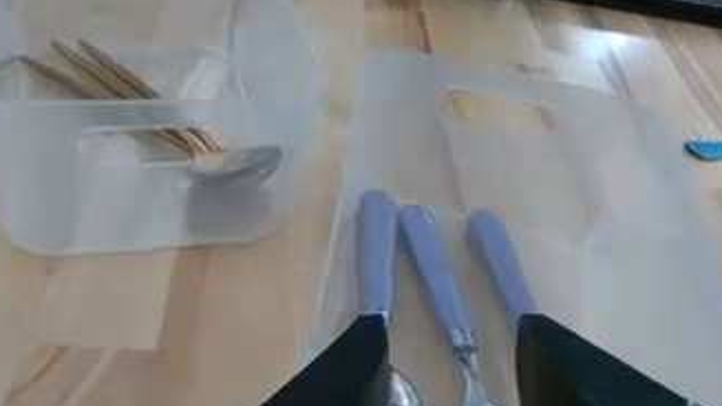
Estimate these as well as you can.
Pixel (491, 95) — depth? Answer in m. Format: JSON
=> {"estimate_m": 0.48}
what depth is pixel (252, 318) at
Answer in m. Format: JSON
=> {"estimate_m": 0.30}
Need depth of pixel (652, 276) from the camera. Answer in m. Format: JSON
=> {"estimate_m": 0.37}
